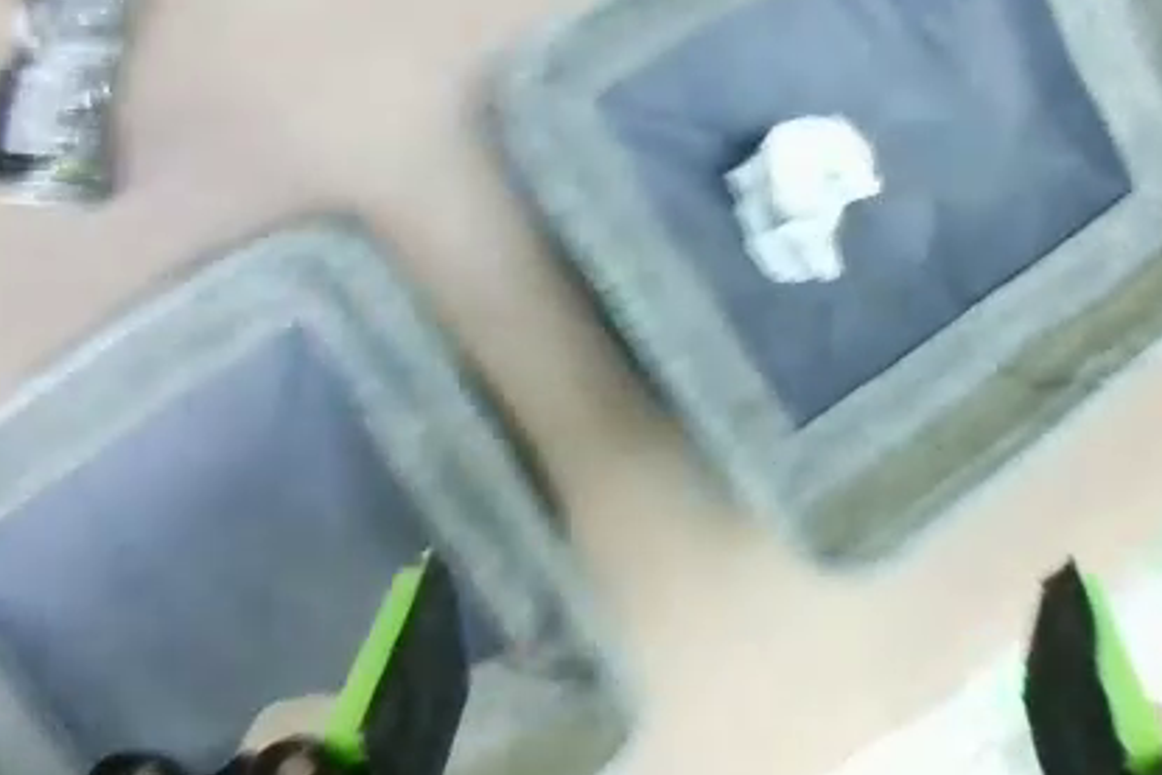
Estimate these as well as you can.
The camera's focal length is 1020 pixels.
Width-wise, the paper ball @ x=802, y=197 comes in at 0.06 m.
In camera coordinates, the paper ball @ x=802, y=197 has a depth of 0.35 m.
